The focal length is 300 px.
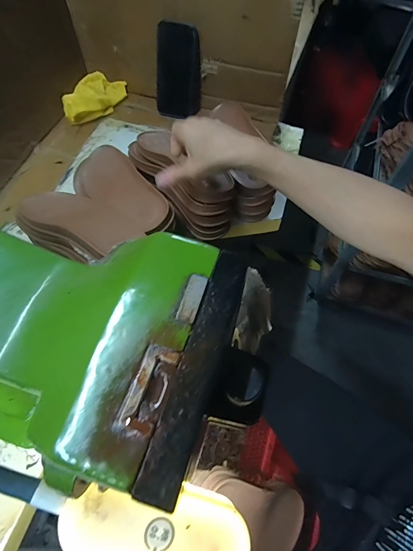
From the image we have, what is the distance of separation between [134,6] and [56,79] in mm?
219

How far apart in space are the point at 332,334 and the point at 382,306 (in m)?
0.263

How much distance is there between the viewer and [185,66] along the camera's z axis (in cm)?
63.4

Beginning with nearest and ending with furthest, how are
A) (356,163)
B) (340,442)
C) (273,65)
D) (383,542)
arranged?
1. (383,542)
2. (340,442)
3. (273,65)
4. (356,163)

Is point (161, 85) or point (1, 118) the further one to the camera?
point (161, 85)

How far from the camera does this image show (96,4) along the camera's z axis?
2.031 ft

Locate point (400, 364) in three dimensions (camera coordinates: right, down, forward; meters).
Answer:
(0.733, 0.336, 1.146)

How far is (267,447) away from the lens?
2.975 ft

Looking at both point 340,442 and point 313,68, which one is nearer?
point 340,442

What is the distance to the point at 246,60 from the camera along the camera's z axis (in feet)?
2.031

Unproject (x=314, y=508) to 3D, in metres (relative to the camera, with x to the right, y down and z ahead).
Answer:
(0.189, 0.408, 0.531)

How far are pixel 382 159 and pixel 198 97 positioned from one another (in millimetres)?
500

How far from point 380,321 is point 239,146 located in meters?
1.124

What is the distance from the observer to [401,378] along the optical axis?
3.729 ft

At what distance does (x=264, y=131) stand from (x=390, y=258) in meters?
0.483

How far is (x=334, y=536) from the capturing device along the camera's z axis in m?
0.430

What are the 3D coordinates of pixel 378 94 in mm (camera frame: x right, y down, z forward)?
(615, -646, 1085)

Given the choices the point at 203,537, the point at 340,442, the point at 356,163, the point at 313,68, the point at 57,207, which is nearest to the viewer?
the point at 203,537

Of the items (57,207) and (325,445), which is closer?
(57,207)

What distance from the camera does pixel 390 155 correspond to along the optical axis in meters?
0.760

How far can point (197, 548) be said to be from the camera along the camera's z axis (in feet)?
0.394

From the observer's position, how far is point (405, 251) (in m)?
0.323
